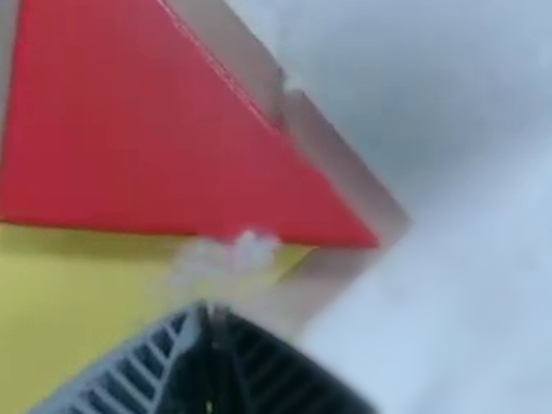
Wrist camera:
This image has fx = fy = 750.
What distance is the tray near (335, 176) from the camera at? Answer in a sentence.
The z-distance from the camera to the tray near (335, 176) is 0.144 m.
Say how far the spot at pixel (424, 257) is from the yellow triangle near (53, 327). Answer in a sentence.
The yellow triangle near (53, 327) lies at a distance from the spot at pixel (424, 257) of about 0.072 m.
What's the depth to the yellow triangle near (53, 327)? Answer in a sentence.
The camera is separated from the yellow triangle near (53, 327) by 0.136 m.
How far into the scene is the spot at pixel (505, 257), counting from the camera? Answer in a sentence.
The spot at pixel (505, 257) lies at roughly 0.151 m from the camera.
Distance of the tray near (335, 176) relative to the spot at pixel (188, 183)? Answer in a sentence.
Measured in 3D, the distance from the spot at pixel (188, 183) to the tray near (335, 176) is 0.029 m.
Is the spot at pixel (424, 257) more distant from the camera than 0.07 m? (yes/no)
Yes
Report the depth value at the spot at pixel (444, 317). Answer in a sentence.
In camera coordinates, the spot at pixel (444, 317) has a depth of 0.151 m.
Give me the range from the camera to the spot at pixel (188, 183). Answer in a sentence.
The spot at pixel (188, 183) is at a depth of 0.137 m.
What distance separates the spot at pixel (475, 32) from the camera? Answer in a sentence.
Looking through the camera, the spot at pixel (475, 32) is about 0.145 m away.
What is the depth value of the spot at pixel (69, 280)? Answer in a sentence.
The camera sees the spot at pixel (69, 280) at a depth of 0.136 m.
